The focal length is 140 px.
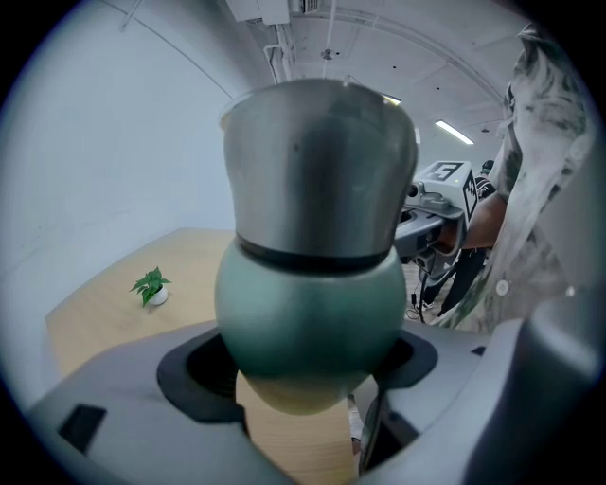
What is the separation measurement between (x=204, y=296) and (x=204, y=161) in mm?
1425

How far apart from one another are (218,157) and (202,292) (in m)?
1.497

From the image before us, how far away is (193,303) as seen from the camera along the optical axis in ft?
1.158

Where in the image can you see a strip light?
[457, 134]

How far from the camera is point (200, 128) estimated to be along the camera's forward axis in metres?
0.980

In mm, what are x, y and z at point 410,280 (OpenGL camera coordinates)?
(1792, -652, -2006)

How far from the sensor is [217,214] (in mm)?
1459

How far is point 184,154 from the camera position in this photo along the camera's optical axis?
0.891 m

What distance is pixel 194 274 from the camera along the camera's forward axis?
479mm

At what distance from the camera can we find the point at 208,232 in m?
0.912

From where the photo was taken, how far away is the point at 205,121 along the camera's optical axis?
1.021m

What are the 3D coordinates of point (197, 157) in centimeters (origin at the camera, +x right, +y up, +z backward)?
(-99.3, 79.6, -105.7)

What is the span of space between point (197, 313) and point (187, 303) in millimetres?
59

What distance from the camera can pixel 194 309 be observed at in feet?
1.098
